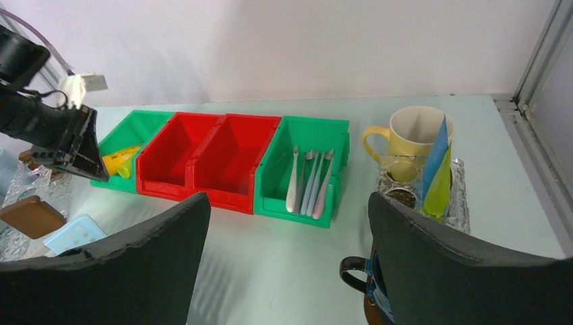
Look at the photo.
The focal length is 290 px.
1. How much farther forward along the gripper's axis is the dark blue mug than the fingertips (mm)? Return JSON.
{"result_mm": 27}
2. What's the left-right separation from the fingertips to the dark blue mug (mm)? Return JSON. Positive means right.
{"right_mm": 66}
